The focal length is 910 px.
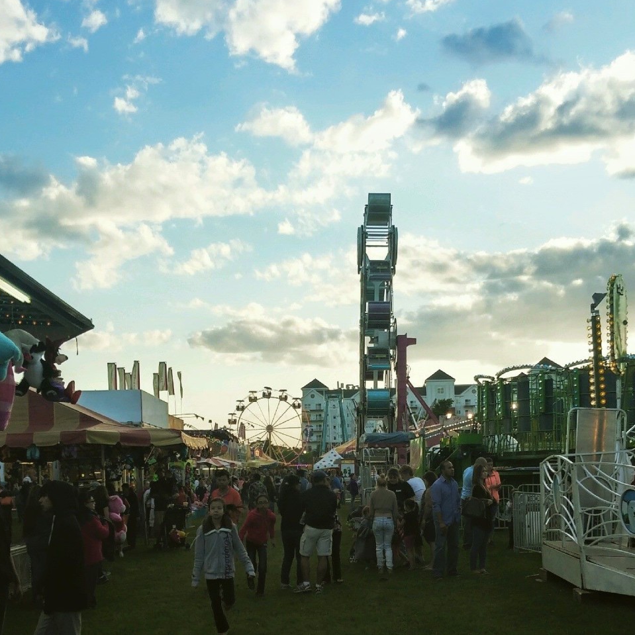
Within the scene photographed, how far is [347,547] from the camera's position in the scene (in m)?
18.3

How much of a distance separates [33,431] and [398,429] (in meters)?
37.9

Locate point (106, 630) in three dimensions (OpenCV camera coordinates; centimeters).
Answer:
(-222, 331, 958)

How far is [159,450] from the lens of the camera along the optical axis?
2173 cm

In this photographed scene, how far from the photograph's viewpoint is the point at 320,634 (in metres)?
8.93

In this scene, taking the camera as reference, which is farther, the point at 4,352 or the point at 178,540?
the point at 178,540

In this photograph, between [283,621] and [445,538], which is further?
[445,538]

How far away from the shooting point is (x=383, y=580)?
1308cm

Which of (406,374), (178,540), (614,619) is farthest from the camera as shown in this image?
(406,374)

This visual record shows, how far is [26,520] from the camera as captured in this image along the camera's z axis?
11209mm

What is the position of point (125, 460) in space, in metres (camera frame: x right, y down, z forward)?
(-4.74, 3.53, 22.36)

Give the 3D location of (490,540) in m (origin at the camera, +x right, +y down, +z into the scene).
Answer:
(3.37, 4.34, 17.66)

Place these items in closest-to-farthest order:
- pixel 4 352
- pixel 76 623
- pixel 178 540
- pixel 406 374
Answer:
pixel 76 623
pixel 4 352
pixel 178 540
pixel 406 374

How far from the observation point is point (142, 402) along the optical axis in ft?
121

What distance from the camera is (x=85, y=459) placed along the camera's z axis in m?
20.0

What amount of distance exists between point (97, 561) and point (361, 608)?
125 inches

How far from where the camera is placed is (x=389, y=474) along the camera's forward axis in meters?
15.1

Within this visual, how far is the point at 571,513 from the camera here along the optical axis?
11.6 meters

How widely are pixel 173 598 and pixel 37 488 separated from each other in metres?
3.19

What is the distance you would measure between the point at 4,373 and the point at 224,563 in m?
3.87

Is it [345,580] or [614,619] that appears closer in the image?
[614,619]

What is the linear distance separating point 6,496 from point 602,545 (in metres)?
8.42

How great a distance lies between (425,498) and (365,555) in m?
1.46
